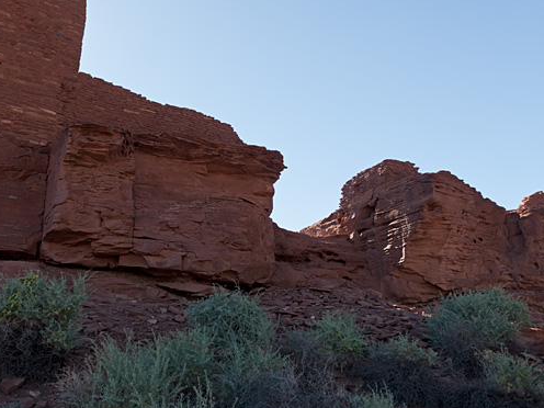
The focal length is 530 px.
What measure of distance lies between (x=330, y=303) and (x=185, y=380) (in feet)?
15.4

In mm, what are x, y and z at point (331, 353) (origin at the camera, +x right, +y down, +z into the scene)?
(655, 1654, 5963)

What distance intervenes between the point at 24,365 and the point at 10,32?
268 inches

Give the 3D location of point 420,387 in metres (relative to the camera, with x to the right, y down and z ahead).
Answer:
(1.58, 1.96, 5.82)

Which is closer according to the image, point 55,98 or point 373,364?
point 373,364

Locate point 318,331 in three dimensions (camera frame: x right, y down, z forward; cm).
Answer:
(56, 155, 653)

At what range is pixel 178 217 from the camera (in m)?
9.03

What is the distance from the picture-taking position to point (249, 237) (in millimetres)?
9554

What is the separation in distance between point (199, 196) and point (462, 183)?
5977 mm

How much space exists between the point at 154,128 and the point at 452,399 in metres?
6.97

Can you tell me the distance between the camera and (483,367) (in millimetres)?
6480

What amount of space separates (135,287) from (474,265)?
750cm

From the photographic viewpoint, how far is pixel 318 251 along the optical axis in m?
11.8

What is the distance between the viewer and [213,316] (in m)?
6.56

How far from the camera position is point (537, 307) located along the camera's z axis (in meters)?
12.4

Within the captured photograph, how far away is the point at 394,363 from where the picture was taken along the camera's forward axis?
615cm

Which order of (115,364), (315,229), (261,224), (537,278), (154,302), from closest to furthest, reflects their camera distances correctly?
1. (115,364)
2. (154,302)
3. (261,224)
4. (537,278)
5. (315,229)

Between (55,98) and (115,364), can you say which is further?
(55,98)

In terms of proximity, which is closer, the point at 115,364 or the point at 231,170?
the point at 115,364

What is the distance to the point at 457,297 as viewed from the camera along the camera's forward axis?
8.59 meters

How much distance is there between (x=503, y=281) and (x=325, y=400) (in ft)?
29.8

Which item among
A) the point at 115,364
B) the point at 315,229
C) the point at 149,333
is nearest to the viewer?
the point at 115,364

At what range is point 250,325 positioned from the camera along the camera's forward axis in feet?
20.7
